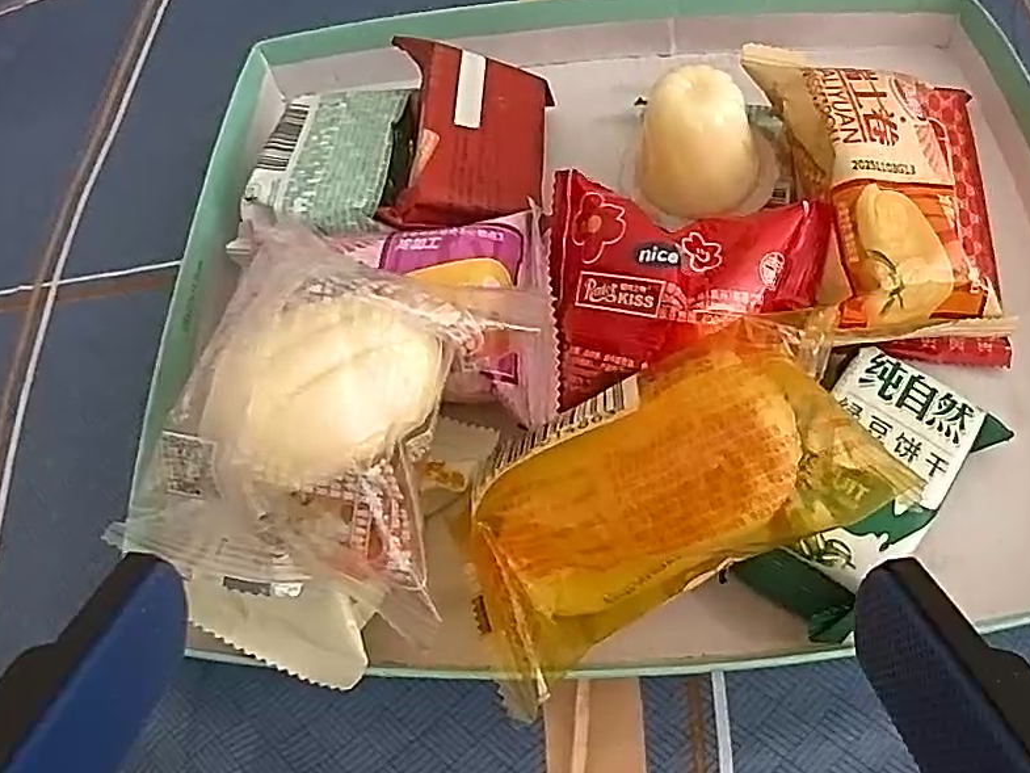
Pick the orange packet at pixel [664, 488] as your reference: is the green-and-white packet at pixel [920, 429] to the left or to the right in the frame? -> right
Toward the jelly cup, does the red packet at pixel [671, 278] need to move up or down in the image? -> up
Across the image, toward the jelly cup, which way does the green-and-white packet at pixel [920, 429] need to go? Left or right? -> left
